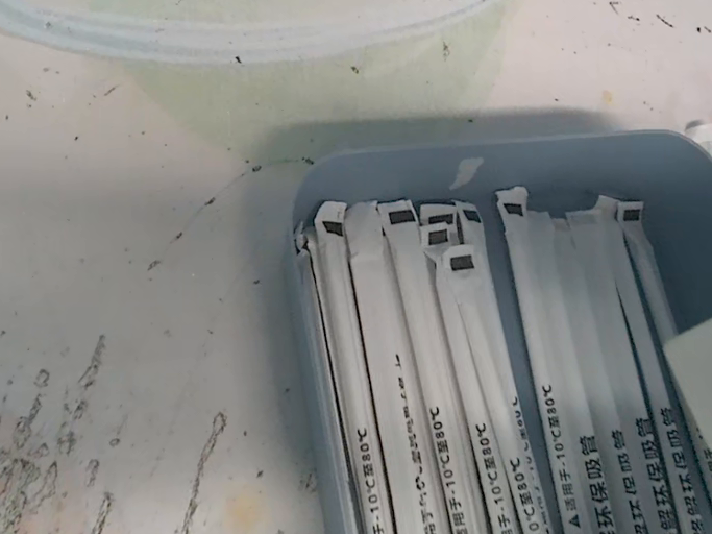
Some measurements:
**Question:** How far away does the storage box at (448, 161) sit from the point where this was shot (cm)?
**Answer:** Depth: 25.8 centimeters.

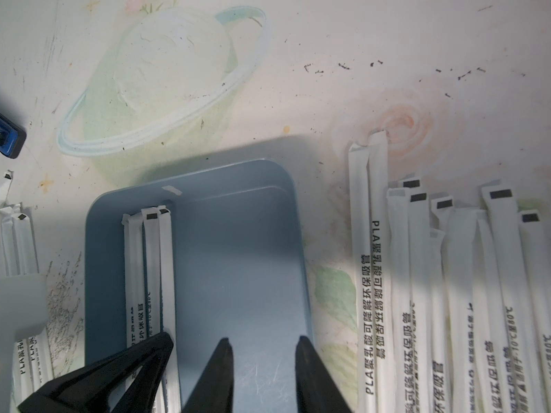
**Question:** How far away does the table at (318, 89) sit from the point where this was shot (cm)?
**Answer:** Depth: 21.1 centimeters.

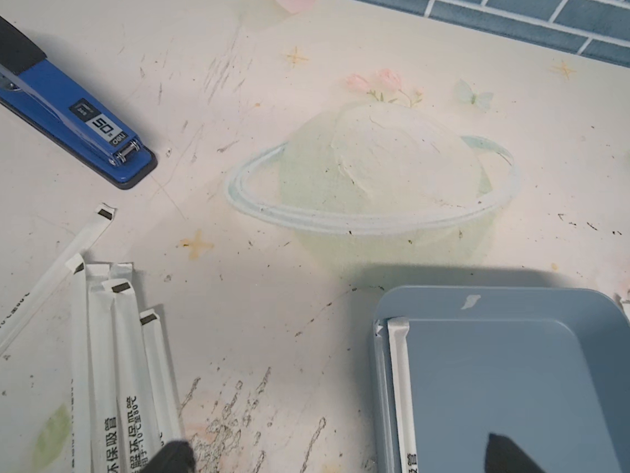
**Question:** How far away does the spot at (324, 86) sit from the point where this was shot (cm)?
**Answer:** Depth: 36.9 centimeters.

